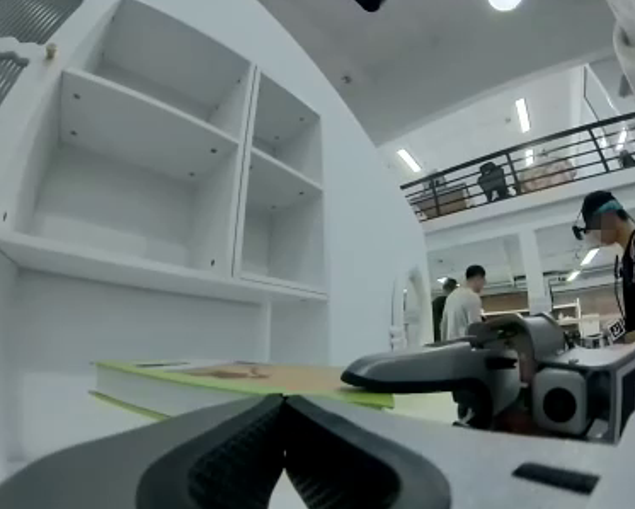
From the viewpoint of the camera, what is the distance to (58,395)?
320mm

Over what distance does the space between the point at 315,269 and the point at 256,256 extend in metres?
0.215

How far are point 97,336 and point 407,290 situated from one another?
152.3 cm

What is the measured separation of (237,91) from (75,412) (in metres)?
0.868

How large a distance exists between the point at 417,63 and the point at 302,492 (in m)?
4.704

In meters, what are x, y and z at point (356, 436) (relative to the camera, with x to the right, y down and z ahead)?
(0.014, 0.057, 0.070)

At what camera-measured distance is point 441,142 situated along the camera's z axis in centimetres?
415.7

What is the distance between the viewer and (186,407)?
0.134 meters

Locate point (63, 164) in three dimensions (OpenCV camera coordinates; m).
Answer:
(-0.554, -0.218, 0.401)

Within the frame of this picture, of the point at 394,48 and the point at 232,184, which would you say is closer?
the point at 232,184

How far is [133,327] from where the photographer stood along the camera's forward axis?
1.564 ft

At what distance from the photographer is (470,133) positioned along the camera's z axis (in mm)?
3895

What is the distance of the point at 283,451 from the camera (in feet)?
0.304

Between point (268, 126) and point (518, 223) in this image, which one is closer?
point (268, 126)

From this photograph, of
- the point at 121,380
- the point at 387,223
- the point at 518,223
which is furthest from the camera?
the point at 518,223

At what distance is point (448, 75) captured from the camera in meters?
3.277

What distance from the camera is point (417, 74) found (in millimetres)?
3435

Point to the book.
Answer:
(237,383)
